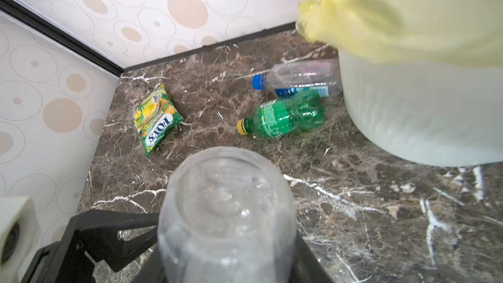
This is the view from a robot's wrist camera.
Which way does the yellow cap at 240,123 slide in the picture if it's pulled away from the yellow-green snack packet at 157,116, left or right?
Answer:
right
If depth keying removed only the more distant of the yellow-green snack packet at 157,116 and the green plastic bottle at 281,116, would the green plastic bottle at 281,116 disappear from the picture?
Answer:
no
